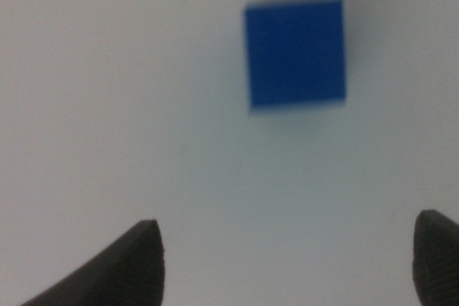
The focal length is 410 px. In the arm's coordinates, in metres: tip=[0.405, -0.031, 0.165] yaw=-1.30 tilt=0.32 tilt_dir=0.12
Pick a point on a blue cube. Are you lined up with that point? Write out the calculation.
Blue cube: pixel (293, 53)
Where the gripper would land: (277, 173)
Error right in the picture ~ 0.008 m
Error up in the picture ~ 0.066 m
Picture right, in the arm's axes = (cos(yaw), sin(yaw)) = (cos(-1.30), sin(-1.30)) = (0.267, -0.964)
Picture up, in the arm's axes = (-sin(yaw), cos(yaw)) = (0.964, 0.267)
Move = error right * picture right + error up * picture up = 0.008 * (0.267, -0.964) + 0.066 * (0.964, 0.267) = (0.066, 0.010) m
Goal = tip + move = (0.405, -0.031) + (0.066, 0.010) = (0.471, -0.021) m
Length of the move = sqrt(0.066**2 + 0.010**2) = 0.067 m
Lined up (within 0.02 m)? 0.067 >= 0.02, so no
